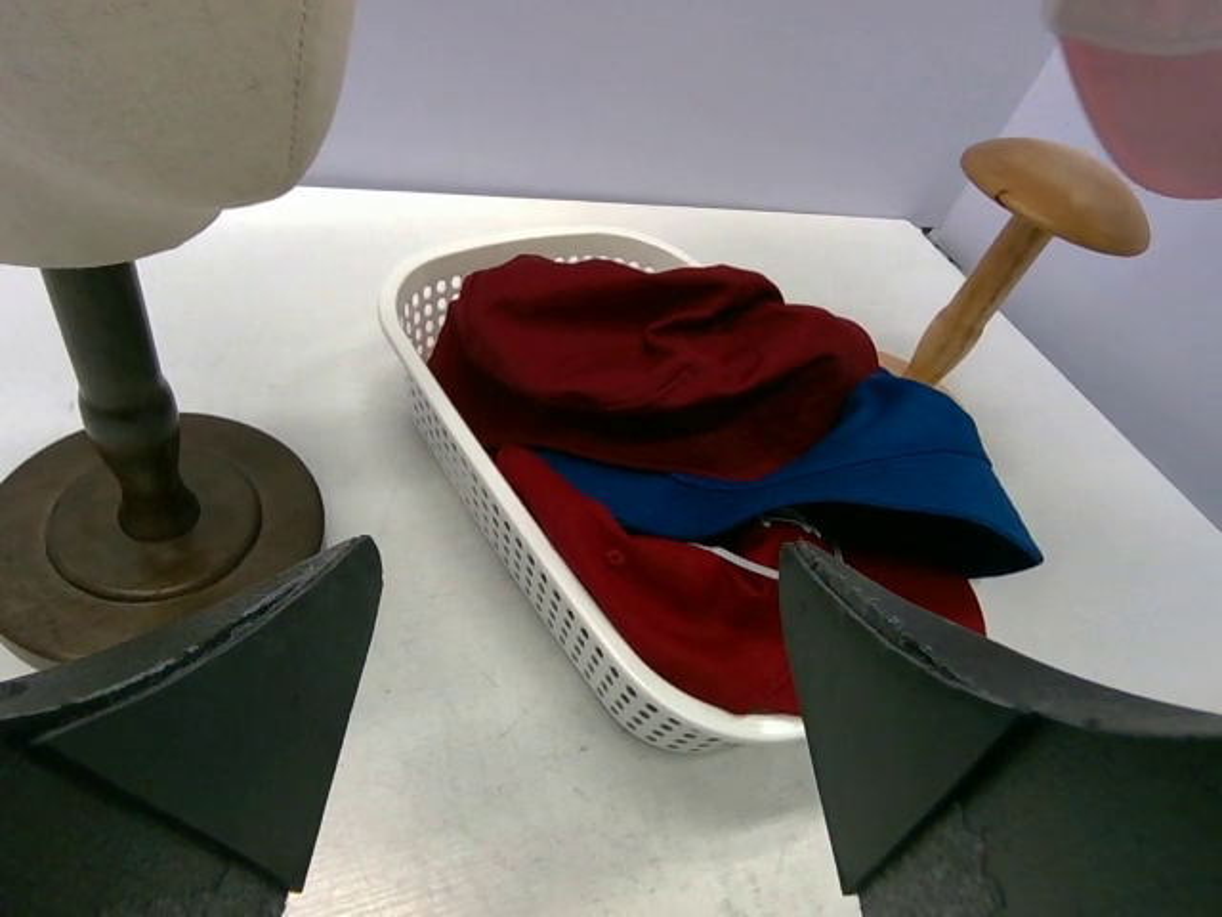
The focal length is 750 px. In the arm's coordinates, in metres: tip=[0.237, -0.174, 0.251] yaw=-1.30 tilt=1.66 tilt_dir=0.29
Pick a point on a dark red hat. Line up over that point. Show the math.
Dark red hat: pixel (690, 371)
Spot straight below the gripper: (446, 885)
Offset right in the image ~ 0.074 m
Offset up in the image ~ 0.206 m
Image right, in the arm's axes = (cos(yaw), sin(yaw)) = (cos(-1.30), sin(-1.30)) = (0.267, -0.964)
Image up, in the arm's axes = (-sin(yaw), cos(yaw)) = (0.964, 0.267)
Move = offset right * image right + offset up * image up = 0.074 * (0.267, -0.964) + 0.206 * (0.964, 0.267) = (0.218, -0.016) m
New position = tip + move = (0.237, -0.174) + (0.218, -0.016) = (0.455, -0.190) m
Length of the move = sqrt(0.218**2 + (-0.016)**2) = 0.219 m
Lined up already (within 0.02 m)? 0.219 >= 0.02, so no
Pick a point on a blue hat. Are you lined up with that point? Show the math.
Blue hat: pixel (902, 478)
Spot straight below the gripper: (446, 885)
Offset right in the image ~ 0.167 m
Offset up in the image ~ 0.144 m
Image right, in the arm's axes = (cos(yaw), sin(yaw)) = (cos(-1.30), sin(-1.30)) = (0.267, -0.964)
Image up, in the arm's axes = (-sin(yaw), cos(yaw)) = (0.964, 0.267)
Move = offset right * image right + offset up * image up = 0.167 * (0.267, -0.964) + 0.144 * (0.964, 0.267) = (0.183, -0.123) m
New position = tip + move = (0.237, -0.174) + (0.183, -0.123) = (0.420, -0.297) m
Length of the move = sqrt(0.183**2 + (-0.123)**2) = 0.220 m
Lined up (within 0.02 m)? 0.220 >= 0.02, so no
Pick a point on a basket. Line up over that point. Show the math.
Basket: pixel (646, 705)
Spot straight below the gripper: (446, 885)
Offset right in the image ~ 0.072 m
Offset up in the image ~ 0.063 m
Image right, in the arm's axes = (cos(yaw), sin(yaw)) = (cos(-1.30), sin(-1.30)) = (0.267, -0.964)
Image up, in the arm's axes = (-sin(yaw), cos(yaw)) = (0.964, 0.267)
Move = offset right * image right + offset up * image up = 0.072 * (0.267, -0.964) + 0.063 * (0.964, 0.267) = (0.080, -0.053) m
New position = tip + move = (0.237, -0.174) + (0.080, -0.053) = (0.317, -0.227) m
Length of the move = sqrt(0.080**2 + (-0.053)**2) = 0.096 m
Lined up already (within 0.02 m)? 0.096 >= 0.02, so no
